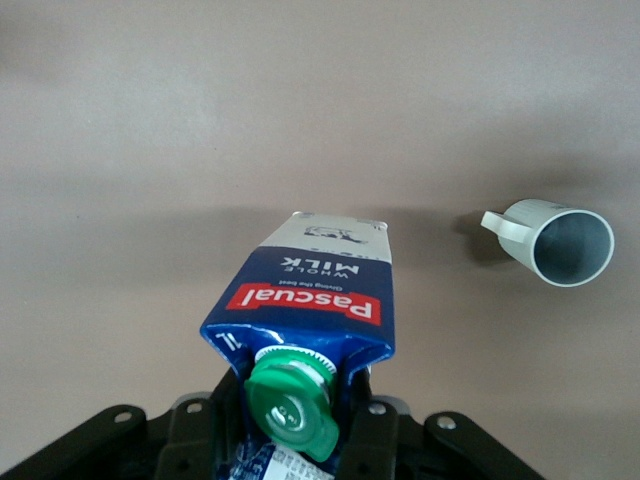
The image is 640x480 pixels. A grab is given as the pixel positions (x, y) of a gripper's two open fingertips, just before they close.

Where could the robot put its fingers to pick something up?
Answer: [[528, 273], [584, 207]]

